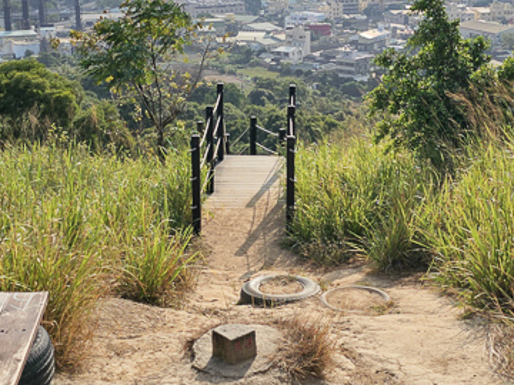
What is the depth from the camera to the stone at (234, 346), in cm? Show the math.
Edges: (212, 343), (256, 343)
True span across the view ≈ 23.2 cm
Span in the image = 256 − 212 = 44 px
Focal length ≈ 740 px
Distance from the camera = focal length × true span ÷ span in the image = 740 × 23.2 ÷ 44 = 390.2 cm
